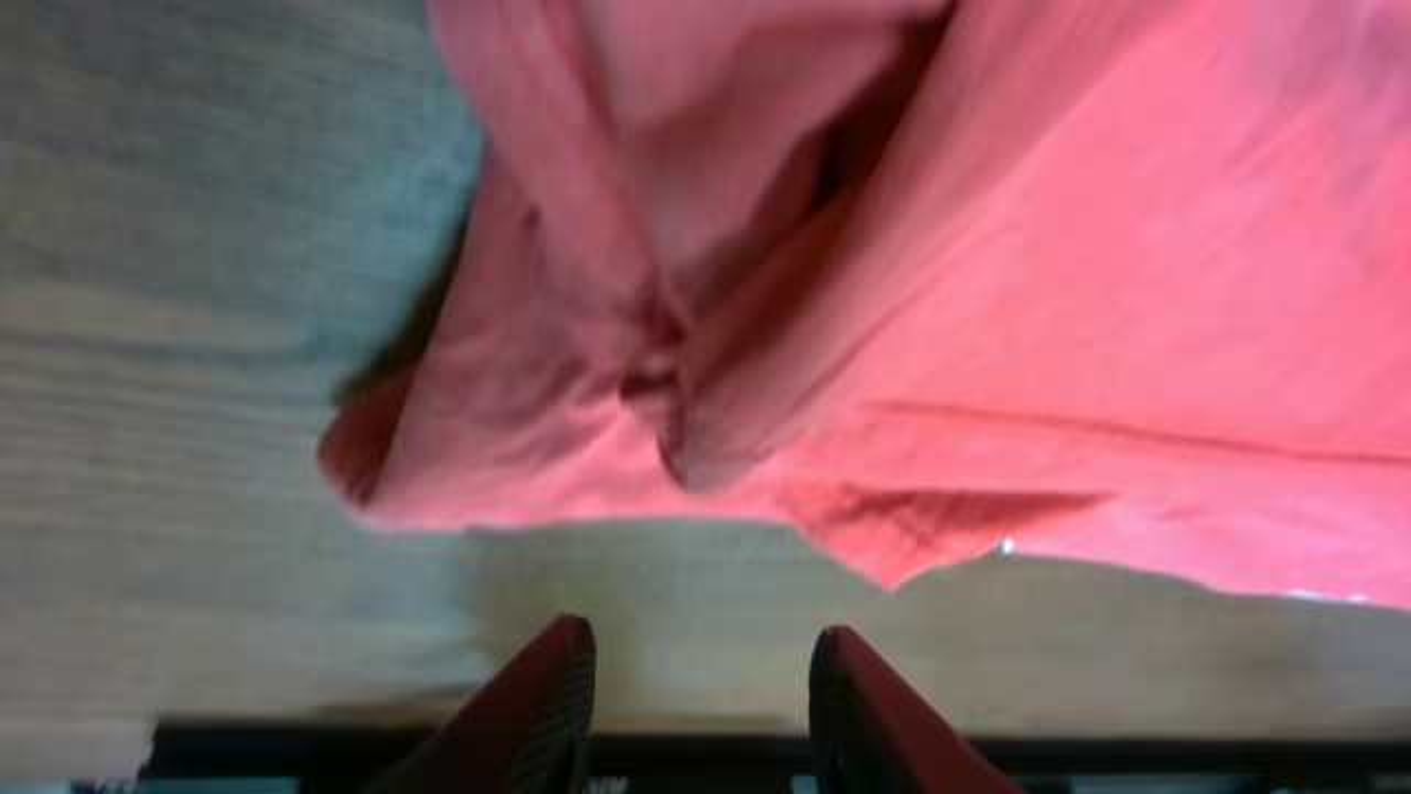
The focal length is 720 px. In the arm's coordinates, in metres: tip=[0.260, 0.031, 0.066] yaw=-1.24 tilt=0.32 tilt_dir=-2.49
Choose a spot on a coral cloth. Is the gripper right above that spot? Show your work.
Coral cloth: at (909, 162)
Spot straight below the gripper: (669, 336)
Offset right in the picture ≈ 0.039 m
Offset up in the picture ≈ 0.039 m
Picture right, in the arm's axes = (cos(yaw), sin(yaw)) = (cos(-1.24), sin(-1.24)) = (0.325, -0.946)
Picture up, in the arm's axes = (-sin(yaw), cos(yaw)) = (0.946, 0.325)
Move = offset right * picture right + offset up * picture up = 0.039 * (0.325, -0.946) + 0.039 * (0.946, 0.325) = (0.050, -0.024) m
New position = tip + move = (0.260, 0.031) + (0.050, -0.024) = (0.310, 0.007) m
Length of the move = sqrt(0.050^2 + (-0.024)^2) = 0.055 m
Lined up (within 0.02 m)? 0.055 >= 0.02, so no
